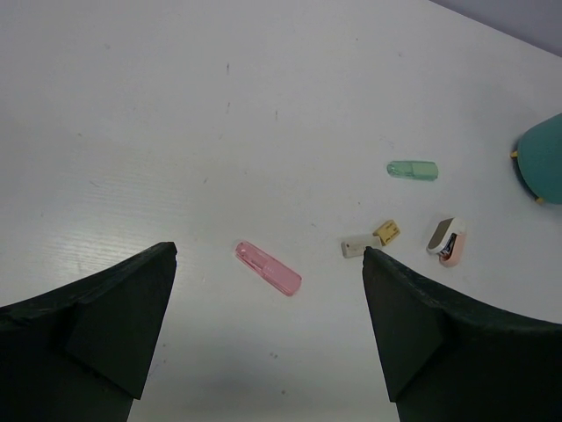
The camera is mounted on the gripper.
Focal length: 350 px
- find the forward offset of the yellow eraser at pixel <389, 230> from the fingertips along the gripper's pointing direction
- 0.194 meters
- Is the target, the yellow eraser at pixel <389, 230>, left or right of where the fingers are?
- right
